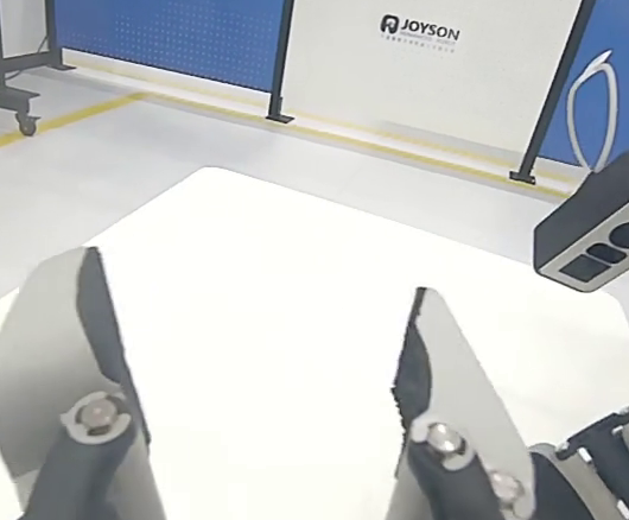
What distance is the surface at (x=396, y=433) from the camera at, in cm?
about 44.2cm

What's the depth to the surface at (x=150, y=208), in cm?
about 68.6cm

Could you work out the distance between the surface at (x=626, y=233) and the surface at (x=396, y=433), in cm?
about 24.9cm

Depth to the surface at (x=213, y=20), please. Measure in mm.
about 3263mm

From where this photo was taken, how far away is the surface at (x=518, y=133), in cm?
about 306.5cm

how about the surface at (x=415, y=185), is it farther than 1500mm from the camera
yes

